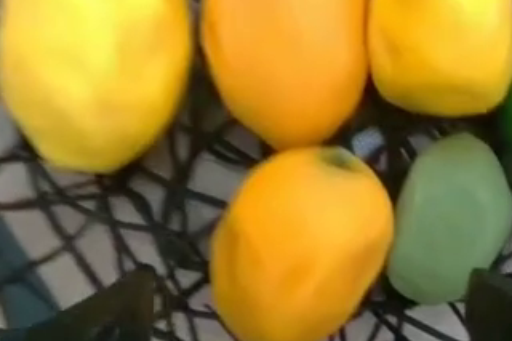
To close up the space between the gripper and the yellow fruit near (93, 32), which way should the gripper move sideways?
Left
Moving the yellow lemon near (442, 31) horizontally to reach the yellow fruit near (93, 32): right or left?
Left
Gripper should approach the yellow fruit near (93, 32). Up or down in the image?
Up
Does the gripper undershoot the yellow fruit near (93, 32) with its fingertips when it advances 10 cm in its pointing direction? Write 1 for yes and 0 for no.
0
